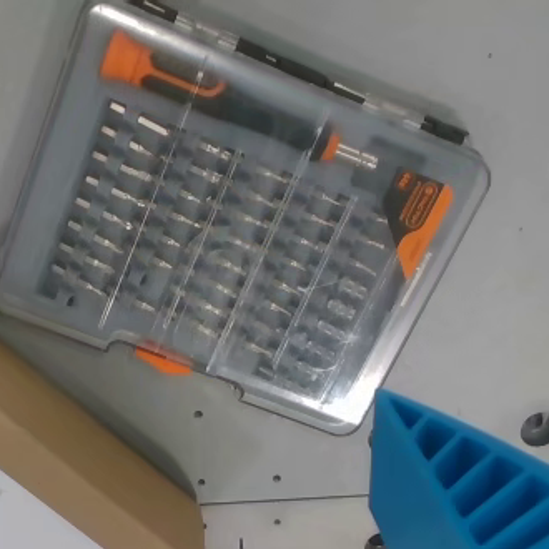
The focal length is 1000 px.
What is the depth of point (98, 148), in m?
0.399
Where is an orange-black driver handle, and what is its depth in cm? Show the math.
Location: (132, 62)
Edges: (106, 52), (334, 153)
Span in the image = √((334 − 106)² + (153 − 52)²) = 249 px
True span ≈ 9.7 cm
Distance = focal length × true span / span in the image = 1000 × 9.7 / 249 = 39.0 cm
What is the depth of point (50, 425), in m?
0.419
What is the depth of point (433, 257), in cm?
41.0
